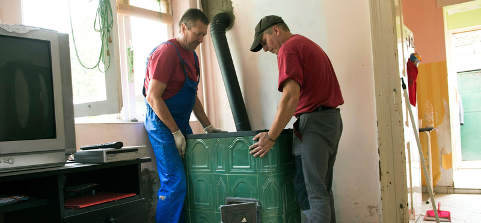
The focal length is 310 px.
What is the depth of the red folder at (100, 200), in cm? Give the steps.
Opposite edges: (65, 207), (133, 193)
True span across the line of sight ≈ 32.6 cm
Span in the image = sqrt((133 - 65)^2 + (207 - 193)^2) = 69 px
Depth = focal length * true span / span in the image = 310 * 32.6 / 69 = 146.5 cm
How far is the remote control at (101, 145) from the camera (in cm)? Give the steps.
Opposite edges: (80, 147), (123, 145)
True span across the line of sight ≈ 20.7 cm
Span in the image = sqrt((123 - 80)^2 + (147 - 145)^2) = 43 px
Depth = focal length * true span / span in the image = 310 * 20.7 / 43 = 149.2 cm
